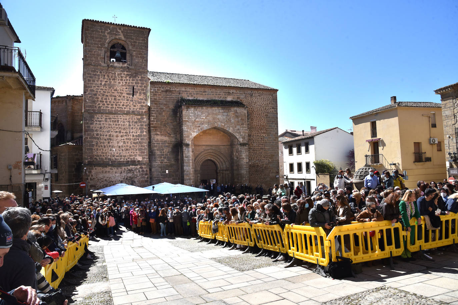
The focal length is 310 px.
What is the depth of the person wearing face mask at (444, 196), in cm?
719.9
